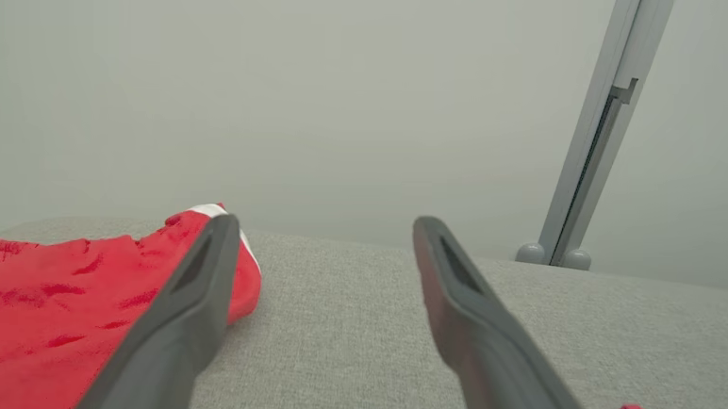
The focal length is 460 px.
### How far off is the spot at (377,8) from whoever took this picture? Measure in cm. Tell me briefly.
Its depth is about 59.4 cm.

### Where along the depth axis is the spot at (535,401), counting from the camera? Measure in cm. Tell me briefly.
Around 6.4 cm.

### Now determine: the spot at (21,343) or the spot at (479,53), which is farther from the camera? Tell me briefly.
Looks like the spot at (479,53).

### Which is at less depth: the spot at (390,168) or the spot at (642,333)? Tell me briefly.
The spot at (642,333) is the nearer one.

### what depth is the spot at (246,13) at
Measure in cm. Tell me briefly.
Roughly 60.4 cm.

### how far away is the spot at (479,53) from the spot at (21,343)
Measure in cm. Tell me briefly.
57.5 cm

